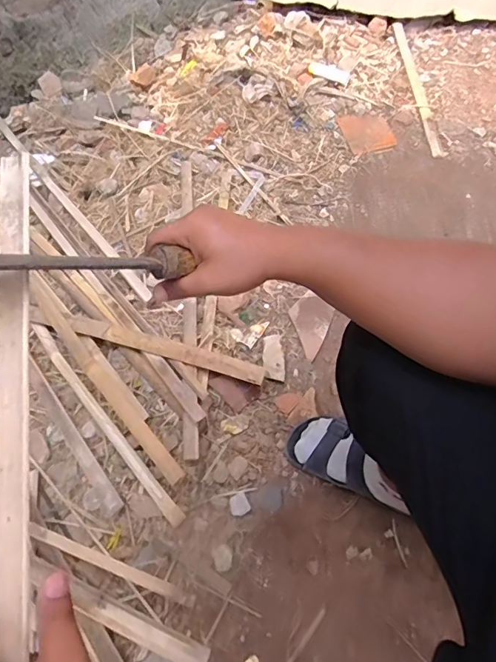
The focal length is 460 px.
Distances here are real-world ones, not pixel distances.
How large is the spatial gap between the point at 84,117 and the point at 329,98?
2.266 feet

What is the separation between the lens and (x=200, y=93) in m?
1.264

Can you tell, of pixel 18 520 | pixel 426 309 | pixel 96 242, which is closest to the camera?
pixel 18 520

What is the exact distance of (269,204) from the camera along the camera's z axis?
1.086 m

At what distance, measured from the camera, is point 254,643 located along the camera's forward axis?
730 millimetres

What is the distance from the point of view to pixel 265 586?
0.763 m

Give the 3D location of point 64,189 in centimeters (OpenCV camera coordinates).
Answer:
(-46.0, -35.8, 113.9)

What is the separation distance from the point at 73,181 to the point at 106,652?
969 millimetres

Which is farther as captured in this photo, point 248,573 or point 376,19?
point 376,19

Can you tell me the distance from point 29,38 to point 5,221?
1.262 m

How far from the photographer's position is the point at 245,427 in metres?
0.863

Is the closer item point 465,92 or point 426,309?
point 426,309

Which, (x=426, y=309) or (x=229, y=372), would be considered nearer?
(x=426, y=309)

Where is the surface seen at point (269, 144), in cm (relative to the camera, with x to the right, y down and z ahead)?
(5.6, -49.4, 116.9)

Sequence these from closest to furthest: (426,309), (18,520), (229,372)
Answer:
(18,520) → (426,309) → (229,372)

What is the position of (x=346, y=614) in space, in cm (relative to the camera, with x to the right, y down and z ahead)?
(14.8, 42.0, 74.4)

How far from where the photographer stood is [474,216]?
1053 mm

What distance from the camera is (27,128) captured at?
1258 millimetres

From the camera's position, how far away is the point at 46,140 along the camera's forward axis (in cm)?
122.7

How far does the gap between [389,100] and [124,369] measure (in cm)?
103.9

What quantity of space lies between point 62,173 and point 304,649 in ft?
3.678

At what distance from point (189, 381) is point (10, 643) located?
1.840 feet

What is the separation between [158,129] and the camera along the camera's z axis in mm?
1213
